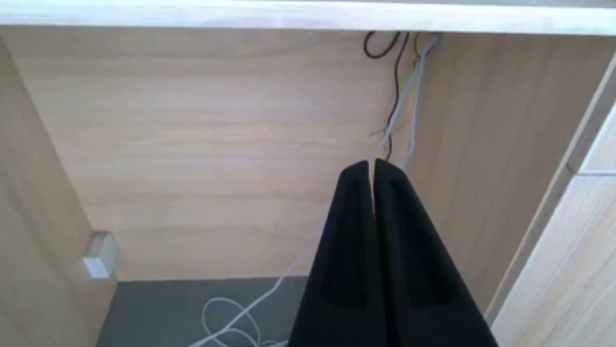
[INFO] lens-to-counter seen at 176,7 distance (millimetres): 293
[INFO] camera depth of the spot at 373,63 (millimetres): 842
[INFO] greater camera distance (the spot at 566,141, the grey floor seen at 163,314): grey floor seen at 163,314
[INFO] distance between the grey floor seen at 163,314 and the counter seen at 176,7 (millimetres): 990
